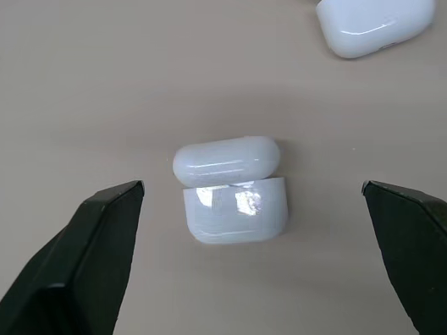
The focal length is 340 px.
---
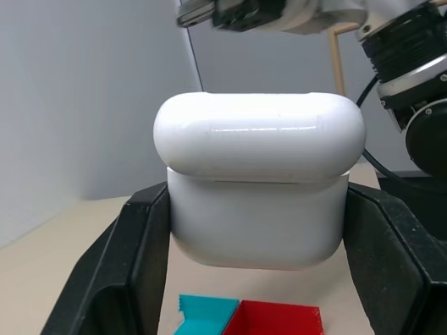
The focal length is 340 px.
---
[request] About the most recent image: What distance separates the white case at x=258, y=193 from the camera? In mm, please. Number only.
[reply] 86
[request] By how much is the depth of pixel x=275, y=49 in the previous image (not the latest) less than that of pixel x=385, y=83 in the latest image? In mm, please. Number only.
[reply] 110
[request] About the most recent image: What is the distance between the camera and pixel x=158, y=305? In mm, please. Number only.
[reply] 78
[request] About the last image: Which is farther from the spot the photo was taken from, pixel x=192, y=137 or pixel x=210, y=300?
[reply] pixel x=210, y=300
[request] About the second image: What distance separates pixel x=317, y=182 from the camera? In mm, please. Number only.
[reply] 84
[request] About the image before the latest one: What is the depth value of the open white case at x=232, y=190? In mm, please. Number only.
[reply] 146
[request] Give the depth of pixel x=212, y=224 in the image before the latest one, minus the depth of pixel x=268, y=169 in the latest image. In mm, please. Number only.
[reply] 69
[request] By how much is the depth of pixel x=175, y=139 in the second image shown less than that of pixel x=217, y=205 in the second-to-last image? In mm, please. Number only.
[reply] 71
